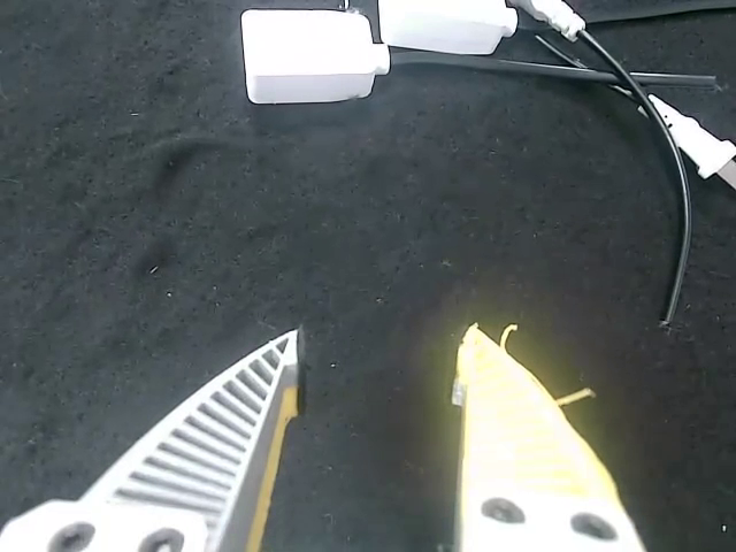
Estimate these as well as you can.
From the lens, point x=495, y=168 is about 20.5 cm away.
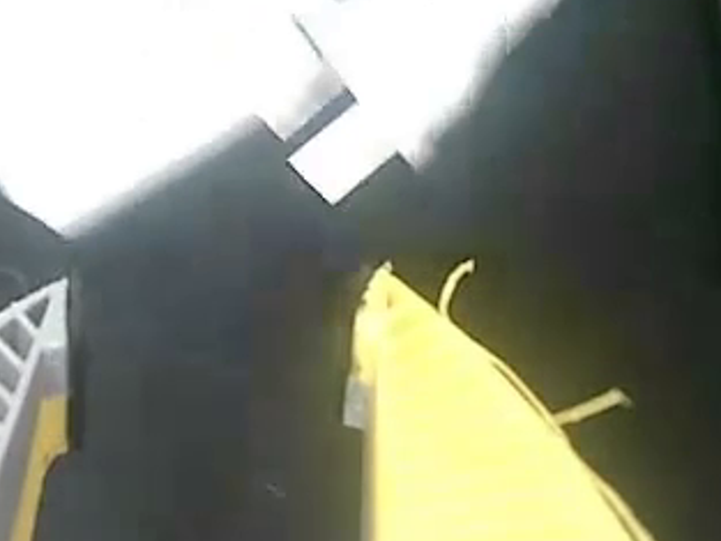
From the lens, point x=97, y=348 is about 17.0 cm away.
